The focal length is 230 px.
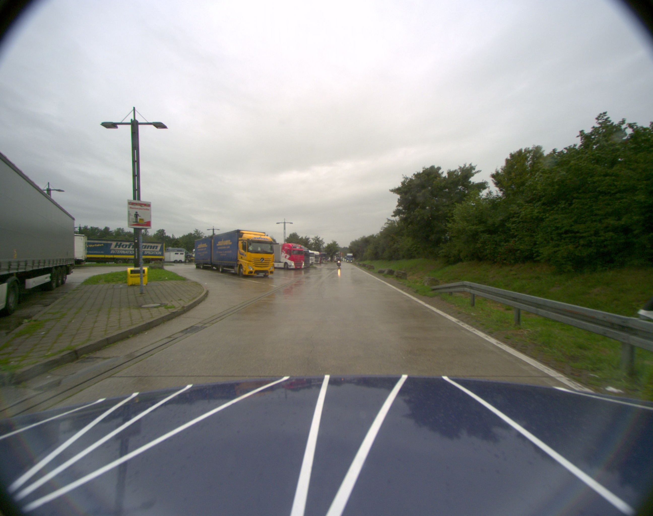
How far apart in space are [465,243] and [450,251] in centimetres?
212

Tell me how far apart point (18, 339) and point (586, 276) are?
46.9 feet

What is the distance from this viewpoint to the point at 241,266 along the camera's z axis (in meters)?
19.7

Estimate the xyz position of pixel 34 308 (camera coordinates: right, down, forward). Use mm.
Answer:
(-9671, 1569, 7558)

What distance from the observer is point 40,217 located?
27.2 feet

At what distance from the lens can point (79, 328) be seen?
514cm

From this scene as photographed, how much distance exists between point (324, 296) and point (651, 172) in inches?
406

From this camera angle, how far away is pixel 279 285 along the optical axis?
14698 millimetres

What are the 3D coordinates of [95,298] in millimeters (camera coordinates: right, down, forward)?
(-8451, 1386, 8324)

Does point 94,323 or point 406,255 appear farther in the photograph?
point 406,255

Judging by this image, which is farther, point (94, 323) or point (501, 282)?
point (501, 282)

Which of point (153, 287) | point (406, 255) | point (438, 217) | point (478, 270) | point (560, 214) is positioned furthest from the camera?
point (406, 255)

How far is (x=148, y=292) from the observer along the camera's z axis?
9.81 m

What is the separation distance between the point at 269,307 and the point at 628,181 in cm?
1067

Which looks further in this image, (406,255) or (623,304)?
(406,255)

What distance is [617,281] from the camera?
6234mm

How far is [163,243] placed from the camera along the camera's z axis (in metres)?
39.1

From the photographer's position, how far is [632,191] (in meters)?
6.13

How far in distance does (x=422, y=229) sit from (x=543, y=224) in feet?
38.3

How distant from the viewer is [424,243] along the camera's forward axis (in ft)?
72.9

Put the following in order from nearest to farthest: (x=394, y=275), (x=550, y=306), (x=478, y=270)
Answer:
(x=550, y=306)
(x=478, y=270)
(x=394, y=275)

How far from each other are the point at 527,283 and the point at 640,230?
3.42m

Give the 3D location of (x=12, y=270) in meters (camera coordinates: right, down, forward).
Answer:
(-8.43, 0.28, 6.14)
